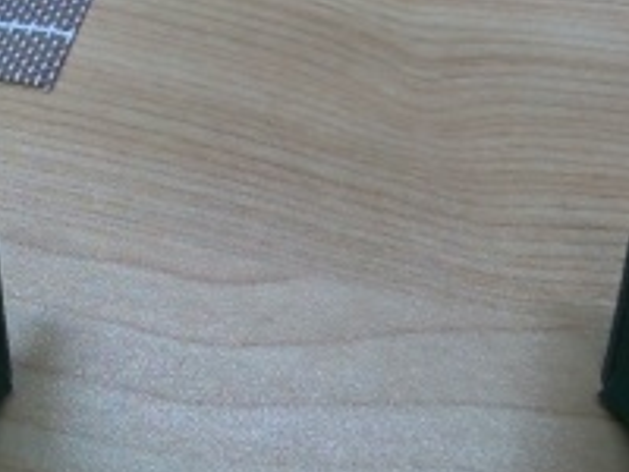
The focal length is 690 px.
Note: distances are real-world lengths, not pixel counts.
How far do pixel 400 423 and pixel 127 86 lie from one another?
0.07m

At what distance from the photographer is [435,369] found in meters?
0.10

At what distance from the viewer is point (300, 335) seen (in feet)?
0.34

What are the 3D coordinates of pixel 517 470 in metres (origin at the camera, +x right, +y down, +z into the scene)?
(0.028, 0.033, 0.099)

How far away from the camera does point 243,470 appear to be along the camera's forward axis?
0.10m

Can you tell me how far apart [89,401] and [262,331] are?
2.7 cm

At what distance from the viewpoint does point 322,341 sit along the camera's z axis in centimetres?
10.5

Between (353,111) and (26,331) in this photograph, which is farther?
(353,111)

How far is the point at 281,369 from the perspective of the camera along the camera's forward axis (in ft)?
0.34

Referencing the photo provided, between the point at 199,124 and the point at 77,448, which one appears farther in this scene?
the point at 199,124

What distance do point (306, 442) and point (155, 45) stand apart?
0.08 m

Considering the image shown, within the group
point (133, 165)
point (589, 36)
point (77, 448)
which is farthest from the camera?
point (589, 36)

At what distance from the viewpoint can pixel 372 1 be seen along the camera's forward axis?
13.5 cm

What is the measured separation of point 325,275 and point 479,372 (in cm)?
2.7

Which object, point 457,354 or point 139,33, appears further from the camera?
point 139,33

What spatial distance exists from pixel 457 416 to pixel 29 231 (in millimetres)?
72

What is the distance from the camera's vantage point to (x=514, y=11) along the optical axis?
0.448 feet

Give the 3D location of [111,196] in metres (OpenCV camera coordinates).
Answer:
(-0.034, -0.007, 0.112)

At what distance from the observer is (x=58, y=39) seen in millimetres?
125

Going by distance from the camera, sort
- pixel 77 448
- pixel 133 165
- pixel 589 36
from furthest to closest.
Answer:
pixel 589 36 → pixel 133 165 → pixel 77 448

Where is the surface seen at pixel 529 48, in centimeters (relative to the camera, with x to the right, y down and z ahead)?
(4.0, -3.5, 13.3)

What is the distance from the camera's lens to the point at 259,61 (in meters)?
0.13

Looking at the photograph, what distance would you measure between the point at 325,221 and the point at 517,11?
6.1 cm
